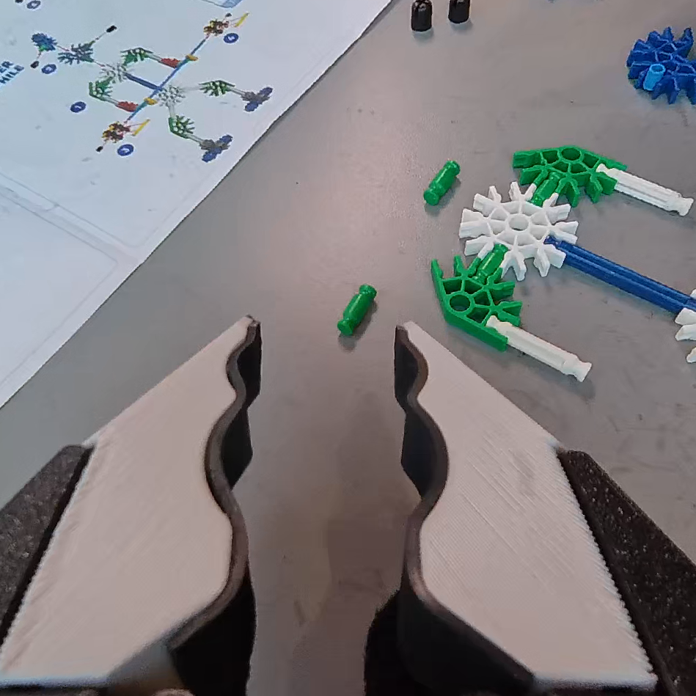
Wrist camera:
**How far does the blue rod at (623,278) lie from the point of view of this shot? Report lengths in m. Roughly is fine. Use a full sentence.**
The blue rod at (623,278) lies at roughly 0.19 m from the camera.

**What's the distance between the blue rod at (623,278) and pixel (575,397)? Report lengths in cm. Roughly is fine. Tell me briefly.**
Straight-line distance, the blue rod at (623,278) to pixel (575,397): 4 cm.

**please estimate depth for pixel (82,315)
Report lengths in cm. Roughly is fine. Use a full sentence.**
Seen from the camera, pixel (82,315) lies at a depth of 20 cm.

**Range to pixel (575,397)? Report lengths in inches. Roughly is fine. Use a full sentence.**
The z-distance from the camera to pixel (575,397) is 7 in.

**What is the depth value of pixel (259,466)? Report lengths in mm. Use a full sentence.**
Pixel (259,466) lies at roughly 171 mm from the camera.

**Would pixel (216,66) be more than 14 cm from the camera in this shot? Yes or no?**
Yes

